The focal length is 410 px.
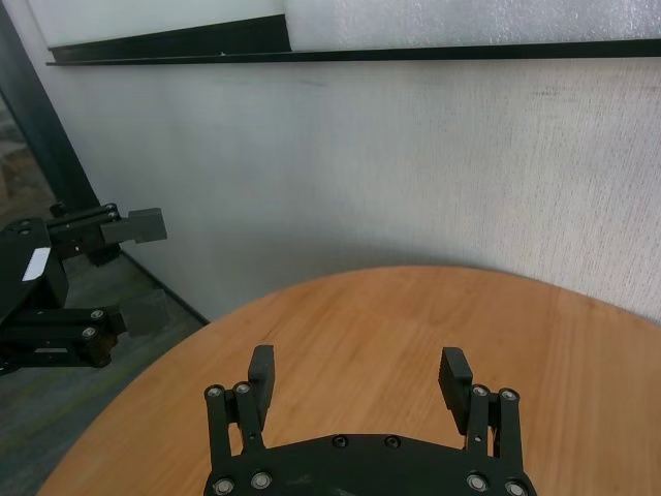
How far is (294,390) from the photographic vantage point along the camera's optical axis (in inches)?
15.10

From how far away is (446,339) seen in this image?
409 mm

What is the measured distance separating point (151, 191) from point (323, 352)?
45.68 inches

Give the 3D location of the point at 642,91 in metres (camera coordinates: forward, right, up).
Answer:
(0.316, 0.245, 0.124)

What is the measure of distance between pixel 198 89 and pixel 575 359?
787 mm

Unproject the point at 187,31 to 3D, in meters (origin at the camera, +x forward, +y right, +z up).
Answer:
(0.746, -0.264, 0.404)

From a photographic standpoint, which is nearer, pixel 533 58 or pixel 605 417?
pixel 605 417

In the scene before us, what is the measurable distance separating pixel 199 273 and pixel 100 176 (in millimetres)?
816

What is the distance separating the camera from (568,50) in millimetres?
314

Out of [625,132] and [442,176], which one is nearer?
[625,132]

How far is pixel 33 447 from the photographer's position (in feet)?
4.412

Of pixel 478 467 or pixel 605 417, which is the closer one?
pixel 478 467

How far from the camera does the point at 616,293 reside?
0.405m

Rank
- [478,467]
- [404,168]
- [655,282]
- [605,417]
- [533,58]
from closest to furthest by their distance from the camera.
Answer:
[478,467], [605,417], [533,58], [655,282], [404,168]

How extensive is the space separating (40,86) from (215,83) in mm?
1512

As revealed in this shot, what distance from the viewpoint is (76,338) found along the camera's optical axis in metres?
0.159

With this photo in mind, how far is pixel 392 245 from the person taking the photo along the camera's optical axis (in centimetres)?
61.2

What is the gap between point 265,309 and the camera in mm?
492

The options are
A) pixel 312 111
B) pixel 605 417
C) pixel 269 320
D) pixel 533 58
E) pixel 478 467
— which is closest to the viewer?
pixel 478 467

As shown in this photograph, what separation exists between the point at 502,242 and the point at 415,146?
15.4cm

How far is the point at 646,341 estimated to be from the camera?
1.204 feet

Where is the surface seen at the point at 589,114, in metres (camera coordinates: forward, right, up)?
(0.349, 0.224, 0.118)

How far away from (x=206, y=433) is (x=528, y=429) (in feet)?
0.882
